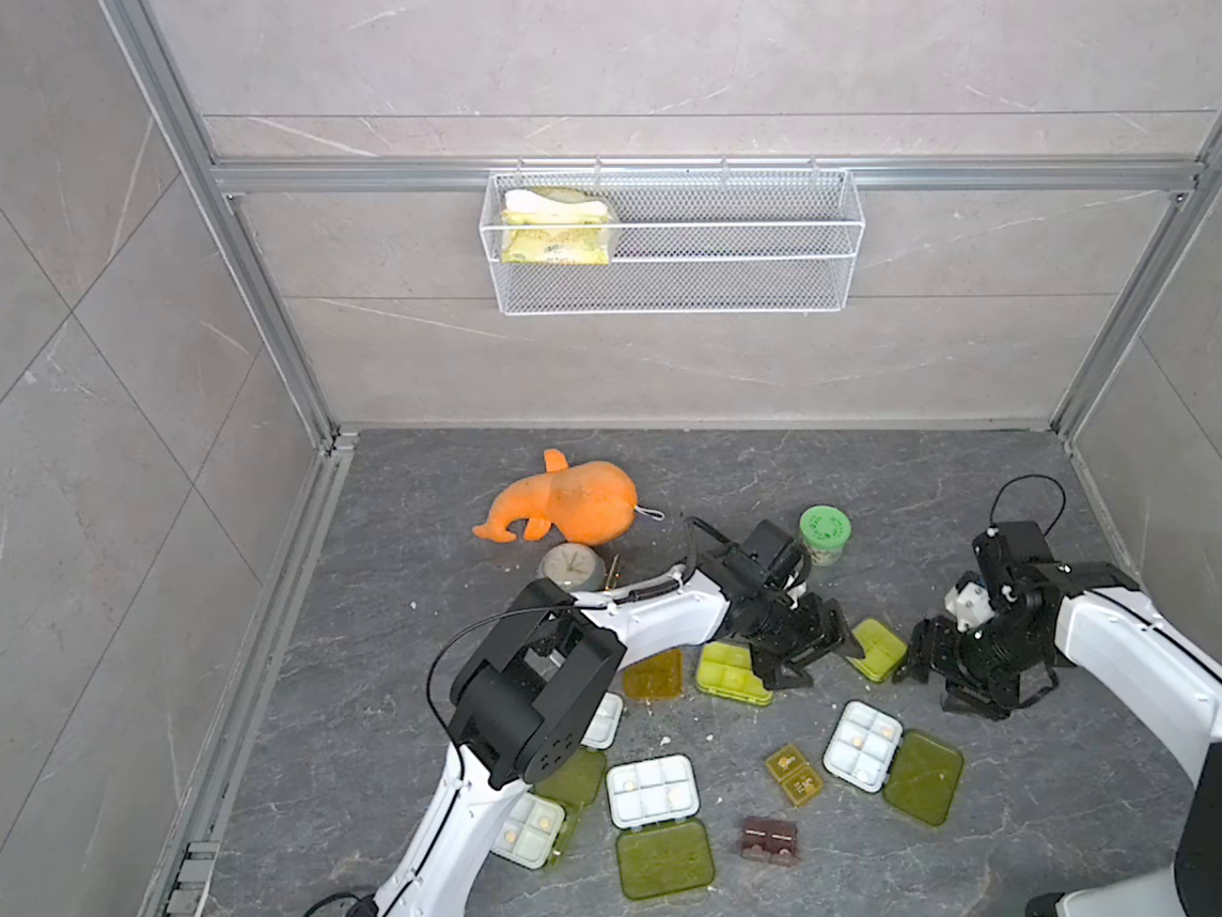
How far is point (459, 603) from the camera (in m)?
1.035
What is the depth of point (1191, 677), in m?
0.517
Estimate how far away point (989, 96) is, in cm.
88.3
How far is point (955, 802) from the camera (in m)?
0.865
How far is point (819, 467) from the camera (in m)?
1.186
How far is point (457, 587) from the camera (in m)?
1.052
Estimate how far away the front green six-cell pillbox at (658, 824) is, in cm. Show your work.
Real size: about 9.3 cm
Edges: (616, 833), (699, 815)
Apparent size = sqrt((699 - 616)^2 + (833 - 815)^2) = 85 px
Focal length: about 780 px
Depth = focal length * real size / apparent size = 780 * 9.3 / 85 = 85.3 cm
